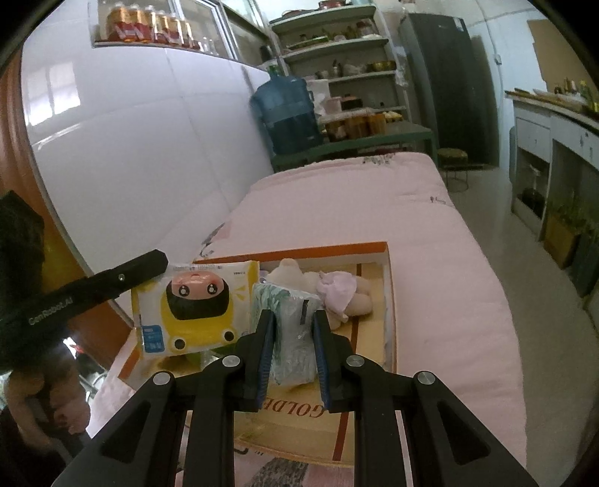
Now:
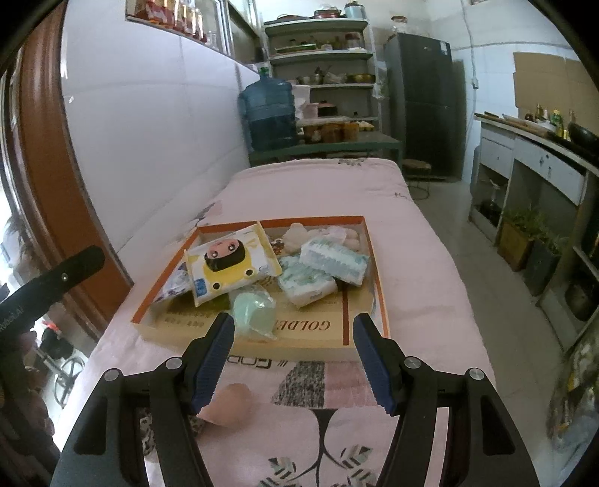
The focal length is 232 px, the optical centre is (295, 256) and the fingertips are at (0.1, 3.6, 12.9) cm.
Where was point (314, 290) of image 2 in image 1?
[303, 370]
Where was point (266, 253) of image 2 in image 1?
[252, 308]
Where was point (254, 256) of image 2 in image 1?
[239, 312]
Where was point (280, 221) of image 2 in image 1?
[285, 253]
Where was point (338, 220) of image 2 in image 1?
[354, 249]
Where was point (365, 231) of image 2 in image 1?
[389, 264]
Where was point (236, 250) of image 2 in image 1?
[217, 295]
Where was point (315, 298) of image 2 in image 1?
[306, 381]
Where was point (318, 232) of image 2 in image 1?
[317, 278]
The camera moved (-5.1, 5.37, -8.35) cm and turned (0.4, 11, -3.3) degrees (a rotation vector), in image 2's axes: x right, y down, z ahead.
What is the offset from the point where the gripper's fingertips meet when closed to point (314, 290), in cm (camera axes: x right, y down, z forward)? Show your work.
In image 1: (303, 370)
Lens distortion: too large to triangulate
Depth by eye ≈ 24.8 cm
Right of the camera = (x - centre x) * depth / focal length = (314 - 295) * 24.8 / 232 = 2.0 cm
Down from the camera = (y - centre y) * depth / focal length = (290 - 256) * 24.8 / 232 = 3.6 cm
Offset = (right, down, depth) - fingertips = (2.0, 3.6, 24.8) - (0.1, 3.6, 12.9) = (1.9, 0.0, 11.9) cm
Would closing now pinch that exact spot? no
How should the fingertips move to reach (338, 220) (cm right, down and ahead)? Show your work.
In image 1: (354, 249)
Lens distortion: small
With the camera's turn undone = (354, 249) rotated by (-0.4, -11, 3.3) degrees = (309, 253)
Parallax in y = 253 - 220 = 33 px
Pixels from centre = 253 - 256 = -3 px
Depth = (focal length * move down - pixels from centre * move ahead) / parallax = (232 * 5.37 - (-3) * (-8.35)) / 33 = (1245.84 - 25.05) / 33 = 1220.79 / 33 = 37.0 cm
Right of the camera ≈ 7.0 cm
Down from the camera ≈ -5.9 cm
Offset = (right, down, depth) - fingertips = (7.0, -5.9, 37.0) - (0.1, 3.6, 12.9) = (6.9, -9.5, 24.1) cm
Would closing now pinch that exact spot? no
